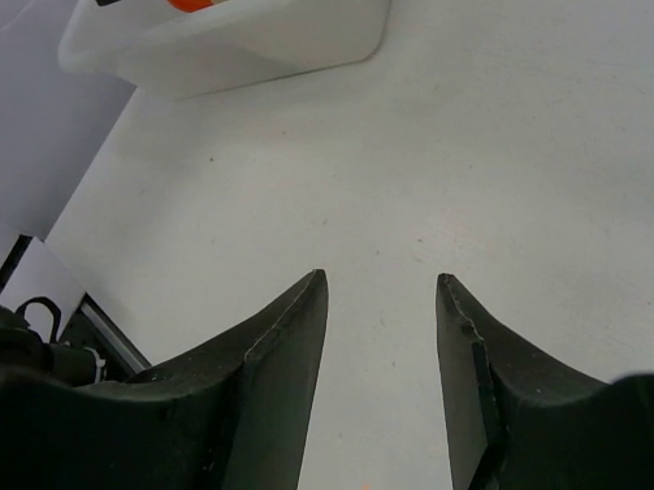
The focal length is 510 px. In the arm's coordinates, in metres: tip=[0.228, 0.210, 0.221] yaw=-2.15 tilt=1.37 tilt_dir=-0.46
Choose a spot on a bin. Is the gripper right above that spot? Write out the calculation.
Bin: at (273, 26)
Where the gripper would land: (557, 382)
Error right in the image: about -0.179 m
Error up in the image: about 0.293 m
Image right, in the arm's axes = (cos(yaw), sin(yaw)) = (cos(-2.15), sin(-2.15)) = (-0.547, -0.837)
Image up, in the arm's axes = (-sin(yaw), cos(yaw)) = (0.837, -0.547)
Move = error right * image right + error up * image up = -0.179 * (-0.547, -0.837) + 0.293 * (0.837, -0.547) = (0.343, -0.010) m
Target = tip + move = (0.228, 0.210) + (0.343, -0.010) = (0.571, 0.200) m
Distance to move = sqrt(0.343^2 + (-0.010)^2) = 0.343 m
Lined up (within 0.02 m)? 0.343 >= 0.02, so no
